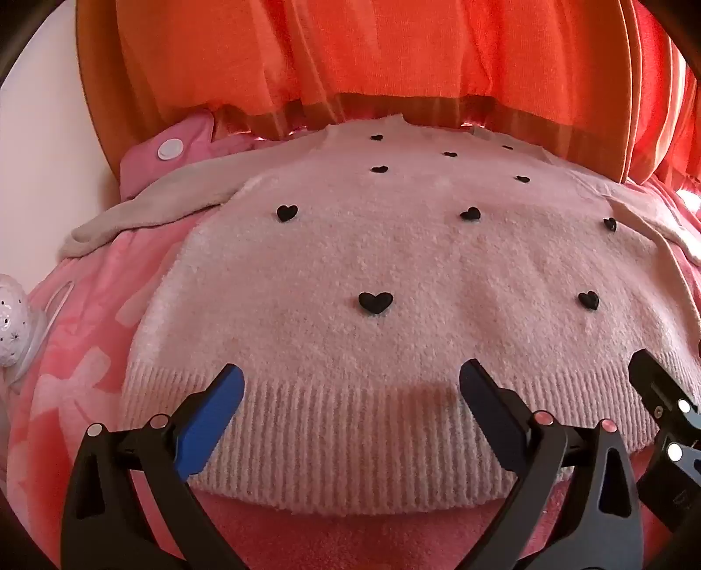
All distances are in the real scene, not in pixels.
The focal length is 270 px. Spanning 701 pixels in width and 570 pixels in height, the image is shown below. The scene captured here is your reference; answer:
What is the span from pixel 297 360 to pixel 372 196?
181 millimetres

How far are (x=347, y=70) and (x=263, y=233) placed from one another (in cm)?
36.5

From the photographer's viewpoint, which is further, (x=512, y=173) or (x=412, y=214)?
(x=512, y=173)

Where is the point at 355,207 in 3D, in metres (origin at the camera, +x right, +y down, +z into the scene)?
(0.009, -0.077, 0.240)

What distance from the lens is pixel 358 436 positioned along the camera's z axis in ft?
0.36

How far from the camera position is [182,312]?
16.5 cm

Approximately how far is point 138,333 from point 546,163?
0.56 metres

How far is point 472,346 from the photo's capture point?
13.4cm

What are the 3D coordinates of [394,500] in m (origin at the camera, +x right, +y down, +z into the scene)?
(0.020, 0.088, 0.087)

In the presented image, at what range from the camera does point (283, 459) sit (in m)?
0.10

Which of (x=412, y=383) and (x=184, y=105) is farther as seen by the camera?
(x=184, y=105)

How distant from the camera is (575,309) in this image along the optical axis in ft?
0.45

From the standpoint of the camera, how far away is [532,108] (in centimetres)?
29.9

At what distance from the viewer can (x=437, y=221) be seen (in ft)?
0.71

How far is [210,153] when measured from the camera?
0.40 meters

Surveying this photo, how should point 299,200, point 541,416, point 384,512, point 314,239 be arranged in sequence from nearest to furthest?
point 541,416 → point 384,512 → point 314,239 → point 299,200

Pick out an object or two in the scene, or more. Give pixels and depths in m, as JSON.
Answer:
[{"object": "white snap", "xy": [171, 149], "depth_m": 0.368}, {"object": "small pale pink knit sweater", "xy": [373, 263], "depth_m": 0.186}]

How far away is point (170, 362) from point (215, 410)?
0.09m
